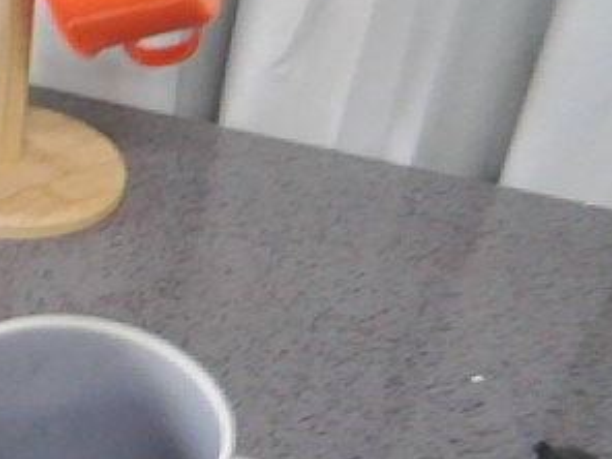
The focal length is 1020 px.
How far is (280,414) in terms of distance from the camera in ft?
1.40

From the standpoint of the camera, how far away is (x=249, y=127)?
2.150ft

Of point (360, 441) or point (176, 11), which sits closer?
point (360, 441)

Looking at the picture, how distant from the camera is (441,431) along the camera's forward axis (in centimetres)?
44.0

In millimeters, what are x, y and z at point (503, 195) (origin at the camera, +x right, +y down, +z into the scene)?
(123, -21, 650)

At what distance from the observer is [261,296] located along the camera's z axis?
497 millimetres

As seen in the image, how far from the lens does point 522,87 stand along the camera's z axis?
25.57 inches

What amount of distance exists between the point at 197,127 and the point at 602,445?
31.5 centimetres

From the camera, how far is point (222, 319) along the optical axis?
473 millimetres

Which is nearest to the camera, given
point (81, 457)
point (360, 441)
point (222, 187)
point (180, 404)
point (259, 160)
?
point (180, 404)

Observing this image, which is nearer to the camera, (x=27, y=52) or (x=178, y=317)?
(x=178, y=317)

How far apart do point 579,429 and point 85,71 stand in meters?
0.37

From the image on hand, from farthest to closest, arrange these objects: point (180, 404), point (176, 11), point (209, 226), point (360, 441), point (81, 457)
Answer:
point (209, 226) → point (176, 11) → point (360, 441) → point (81, 457) → point (180, 404)

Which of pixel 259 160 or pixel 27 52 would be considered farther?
pixel 259 160

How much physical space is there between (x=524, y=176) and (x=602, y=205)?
0.173 feet

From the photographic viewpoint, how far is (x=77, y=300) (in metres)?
0.46

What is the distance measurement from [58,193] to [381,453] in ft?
0.71

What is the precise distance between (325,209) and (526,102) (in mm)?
150

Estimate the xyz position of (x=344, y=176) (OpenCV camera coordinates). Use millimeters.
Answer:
(23, -32, 627)

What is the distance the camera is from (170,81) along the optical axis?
64.4 cm

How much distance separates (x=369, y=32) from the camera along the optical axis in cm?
60.9

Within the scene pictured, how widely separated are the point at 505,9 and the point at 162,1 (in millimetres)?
253

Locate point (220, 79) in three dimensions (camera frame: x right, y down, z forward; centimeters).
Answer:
(-5.5, -9.6, 65.5)
